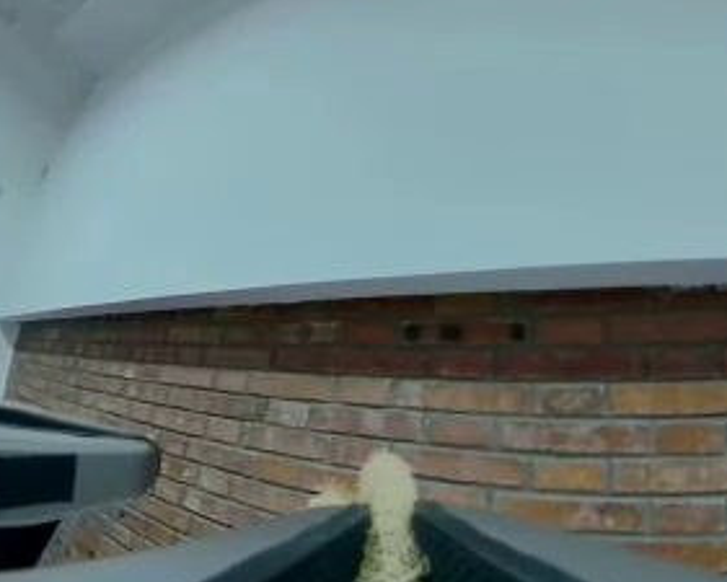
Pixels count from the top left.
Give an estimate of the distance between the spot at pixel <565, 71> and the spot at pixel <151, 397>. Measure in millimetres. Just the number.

1239

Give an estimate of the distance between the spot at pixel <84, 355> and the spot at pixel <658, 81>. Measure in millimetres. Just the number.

1798

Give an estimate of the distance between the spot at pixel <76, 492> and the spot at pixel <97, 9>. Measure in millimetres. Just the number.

2708

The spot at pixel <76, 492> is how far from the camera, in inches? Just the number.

4.8

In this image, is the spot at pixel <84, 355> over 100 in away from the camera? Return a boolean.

False

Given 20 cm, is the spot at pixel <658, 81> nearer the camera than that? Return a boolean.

False

